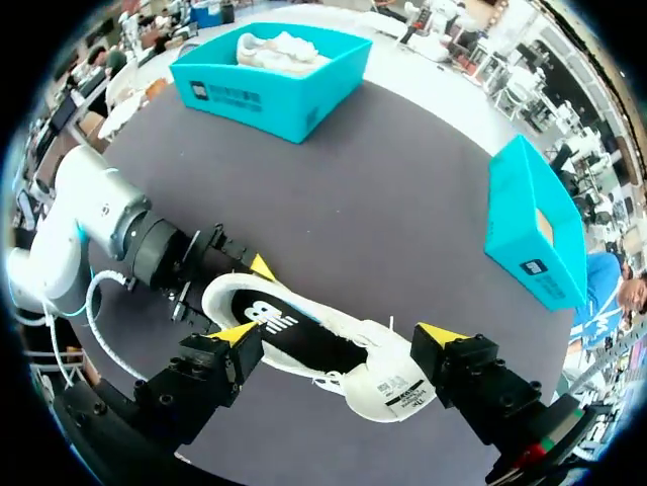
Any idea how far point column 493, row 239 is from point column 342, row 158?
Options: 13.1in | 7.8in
13.1in
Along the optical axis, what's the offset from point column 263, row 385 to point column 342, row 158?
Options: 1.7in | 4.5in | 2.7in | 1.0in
4.5in
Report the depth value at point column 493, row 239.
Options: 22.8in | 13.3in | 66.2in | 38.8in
13.3in
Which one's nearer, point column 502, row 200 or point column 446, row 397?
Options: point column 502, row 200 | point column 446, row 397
point column 446, row 397
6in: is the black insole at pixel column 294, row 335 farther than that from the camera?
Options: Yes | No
Yes
